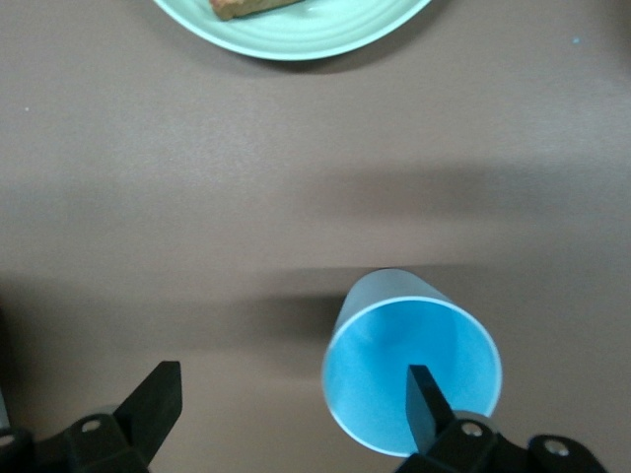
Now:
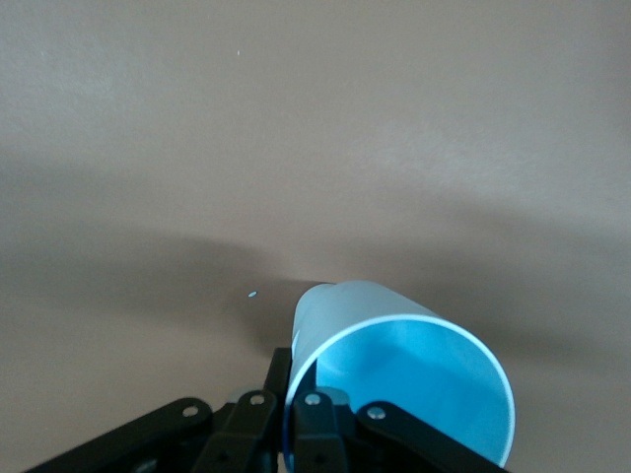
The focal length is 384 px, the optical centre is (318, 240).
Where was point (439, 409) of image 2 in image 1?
moved
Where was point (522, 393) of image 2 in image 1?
out of view
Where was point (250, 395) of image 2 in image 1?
on the gripper
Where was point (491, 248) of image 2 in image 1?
out of view
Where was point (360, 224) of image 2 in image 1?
out of view
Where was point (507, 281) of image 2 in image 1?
out of view
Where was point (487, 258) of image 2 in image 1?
out of view
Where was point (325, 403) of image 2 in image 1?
on the gripper
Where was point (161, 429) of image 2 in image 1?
on the gripper
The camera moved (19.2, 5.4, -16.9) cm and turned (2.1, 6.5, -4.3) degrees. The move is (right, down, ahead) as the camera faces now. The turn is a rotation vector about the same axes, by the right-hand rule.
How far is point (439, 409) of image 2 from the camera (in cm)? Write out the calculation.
Match in image 1: it moved, so can't triangulate
Depth ~ 17.9 cm
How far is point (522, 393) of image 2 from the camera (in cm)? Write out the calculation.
Match in image 1: out of view, so can't triangulate
Depth ~ 42.9 cm
